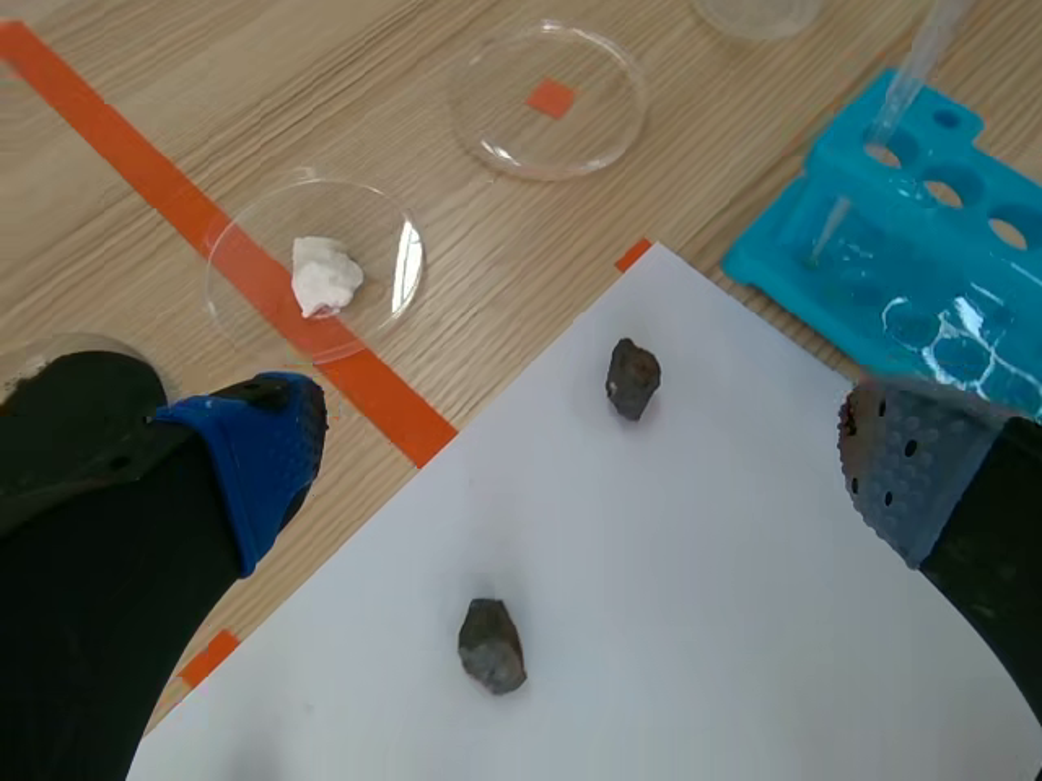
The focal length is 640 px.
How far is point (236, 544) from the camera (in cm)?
9.2
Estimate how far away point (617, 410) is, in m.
0.24
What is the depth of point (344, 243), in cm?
27.4
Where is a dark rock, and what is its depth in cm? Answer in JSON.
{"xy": [490, 643], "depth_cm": 19.2}
